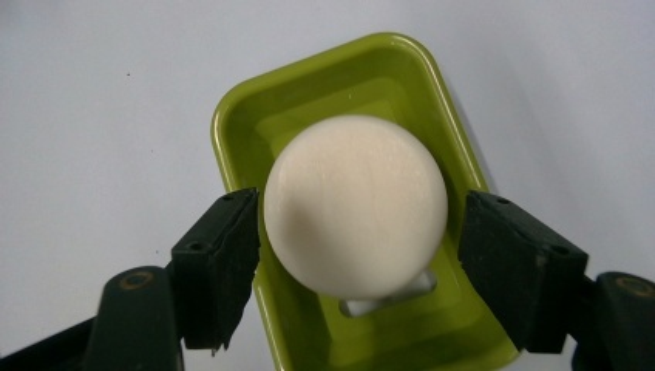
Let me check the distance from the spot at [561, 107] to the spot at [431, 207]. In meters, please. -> Estimated: 0.095 m.
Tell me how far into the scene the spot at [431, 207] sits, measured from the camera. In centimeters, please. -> Looks like 11.1 cm.
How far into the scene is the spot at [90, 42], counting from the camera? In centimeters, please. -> Depth: 18.9 cm.
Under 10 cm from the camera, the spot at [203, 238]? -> Yes
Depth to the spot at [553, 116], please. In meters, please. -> I'd say 0.153 m.
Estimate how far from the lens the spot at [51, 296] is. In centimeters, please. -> 17.1 cm.
